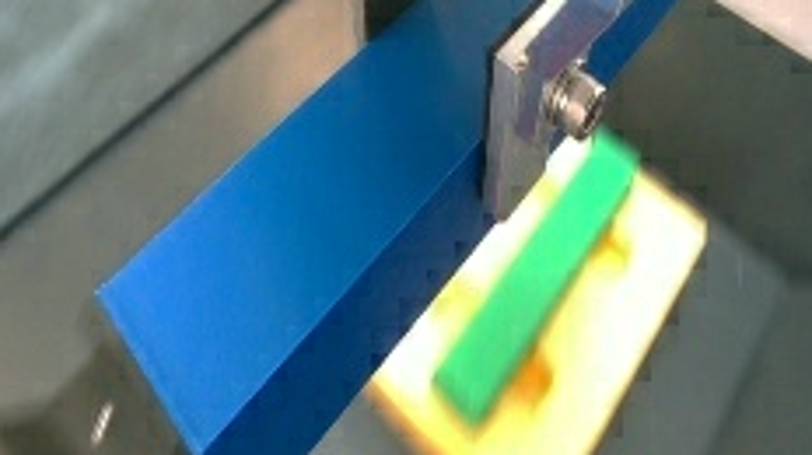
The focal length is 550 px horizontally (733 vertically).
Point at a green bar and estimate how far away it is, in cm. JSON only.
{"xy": [488, 355], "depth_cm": 34.8}
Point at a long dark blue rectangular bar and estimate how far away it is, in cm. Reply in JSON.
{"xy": [253, 316], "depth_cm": 10.3}
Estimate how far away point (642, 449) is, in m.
0.403
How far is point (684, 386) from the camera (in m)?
0.423
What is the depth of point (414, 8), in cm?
14.1
